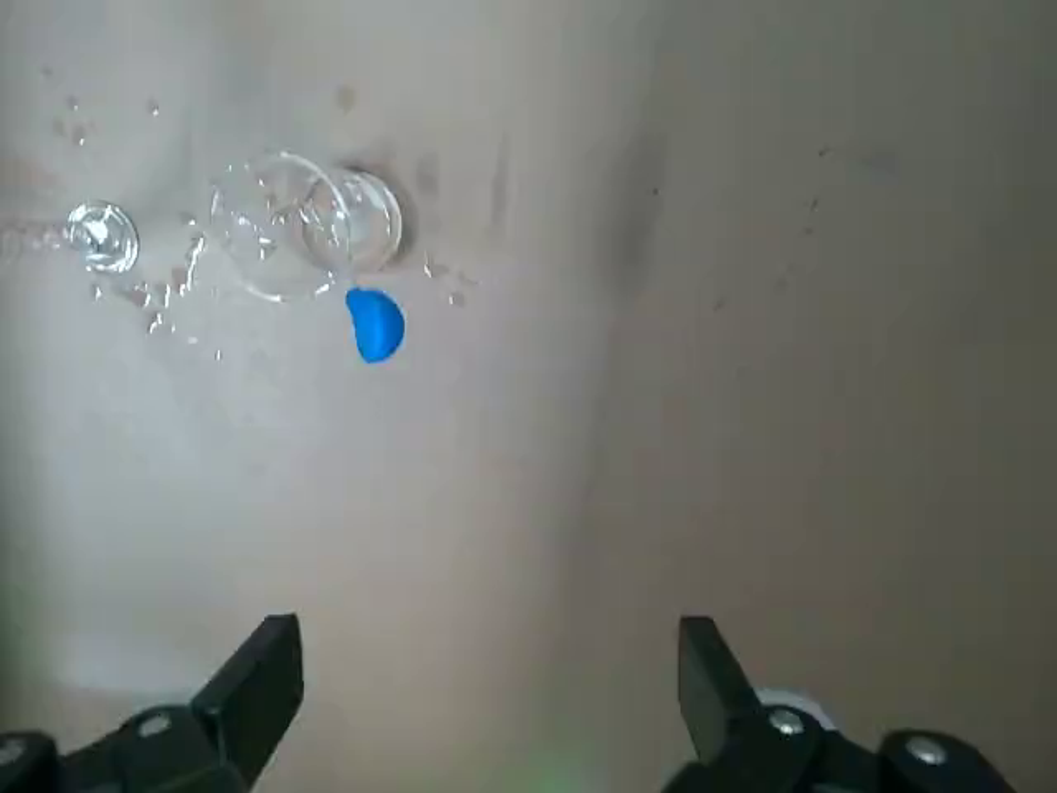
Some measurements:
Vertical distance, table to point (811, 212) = 0.0 cm
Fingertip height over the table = 38.2 cm
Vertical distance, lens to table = 51.5 cm
